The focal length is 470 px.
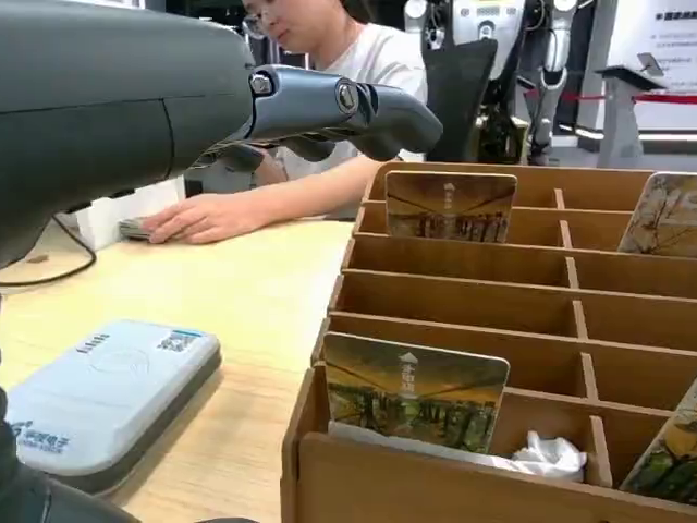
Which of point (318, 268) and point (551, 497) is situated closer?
point (551, 497)

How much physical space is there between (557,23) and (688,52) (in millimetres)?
2175

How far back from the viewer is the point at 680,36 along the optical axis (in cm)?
302.8

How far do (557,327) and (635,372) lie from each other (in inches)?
1.20

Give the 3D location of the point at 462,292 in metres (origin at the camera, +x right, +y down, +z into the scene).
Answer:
(0.045, 0.012, 0.193)

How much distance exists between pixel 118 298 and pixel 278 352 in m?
0.168

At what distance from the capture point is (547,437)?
0.158m

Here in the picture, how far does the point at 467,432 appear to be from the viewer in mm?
147

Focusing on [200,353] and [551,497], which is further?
[200,353]

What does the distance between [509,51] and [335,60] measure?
2.905 ft

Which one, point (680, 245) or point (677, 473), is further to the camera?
point (680, 245)

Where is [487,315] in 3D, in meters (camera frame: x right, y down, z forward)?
(0.055, 0.022, 0.194)

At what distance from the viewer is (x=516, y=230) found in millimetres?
222

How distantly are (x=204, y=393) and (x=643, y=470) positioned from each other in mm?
213

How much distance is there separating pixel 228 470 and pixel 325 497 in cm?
8.1

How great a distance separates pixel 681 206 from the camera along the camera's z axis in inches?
7.23

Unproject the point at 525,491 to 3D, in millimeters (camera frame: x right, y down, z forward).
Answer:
(50, 66, 138)

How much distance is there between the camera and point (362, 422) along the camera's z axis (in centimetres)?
15.6

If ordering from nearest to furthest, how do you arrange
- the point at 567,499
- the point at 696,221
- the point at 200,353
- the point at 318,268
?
the point at 567,499, the point at 696,221, the point at 200,353, the point at 318,268

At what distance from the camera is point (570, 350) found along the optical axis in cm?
16.9

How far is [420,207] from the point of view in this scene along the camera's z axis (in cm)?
20.2

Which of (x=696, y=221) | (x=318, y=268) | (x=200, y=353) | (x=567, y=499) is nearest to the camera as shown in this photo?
(x=567, y=499)

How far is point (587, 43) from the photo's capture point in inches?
123.53
